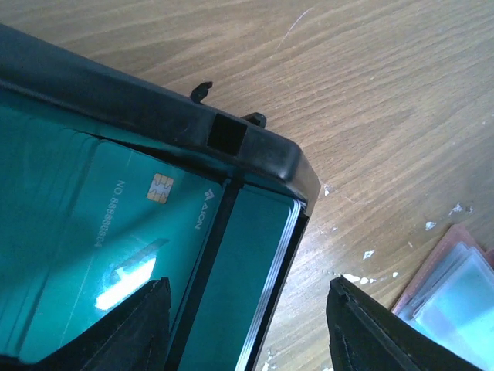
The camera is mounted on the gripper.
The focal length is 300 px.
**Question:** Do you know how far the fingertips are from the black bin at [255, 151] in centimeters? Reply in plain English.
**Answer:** From the end effector fingertips to the black bin at [255, 151] it is 5.2 centimetres.

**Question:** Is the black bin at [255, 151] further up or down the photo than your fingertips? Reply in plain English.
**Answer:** In the photo, the black bin at [255, 151] appears further up.

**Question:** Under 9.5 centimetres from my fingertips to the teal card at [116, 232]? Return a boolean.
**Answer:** true

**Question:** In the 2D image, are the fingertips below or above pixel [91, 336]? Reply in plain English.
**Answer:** In the 2D image, the fingertips are above pixel [91, 336].

